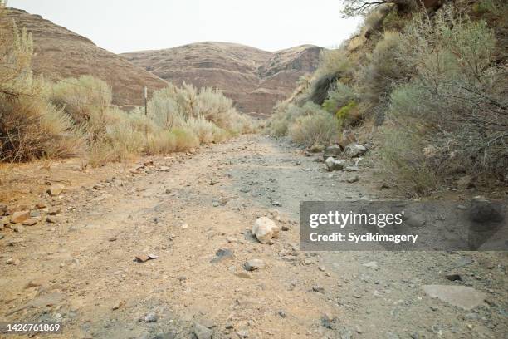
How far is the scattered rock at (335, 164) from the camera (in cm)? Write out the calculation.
Edges: (324, 163), (344, 163)
True size ≈ 36.5 cm
Size in pixels = 344 - 324 = 20 px
Focal length ≈ 260 px
Depth = focal length · true size / size in pixels = 260 · 36.5 / 20 = 474.5 cm
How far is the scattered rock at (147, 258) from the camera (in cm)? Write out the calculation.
Edges: (134, 258), (158, 257)
True size ≈ 18.7 cm
Size in pixels = √((158 - 134)² + (258 - 257)²) = 24 px
Depth = focal length · true size / size in pixels = 260 · 18.7 / 24 = 202.6 cm
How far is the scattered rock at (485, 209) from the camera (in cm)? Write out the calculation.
Edges: (468, 209), (501, 209)
True size ≈ 26.4 cm
Size in pixels = 501 - 468 = 33 px
Depth = focal length · true size / size in pixels = 260 · 26.4 / 33 = 208.0 cm
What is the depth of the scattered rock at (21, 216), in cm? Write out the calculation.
Edges: (10, 218), (30, 215)
True size ≈ 21.6 cm
Size in pixels = √((30 - 10)² + (218 - 215)²) = 20 px
Depth = focal length · true size / size in pixels = 260 · 21.6 / 20 = 280.8 cm
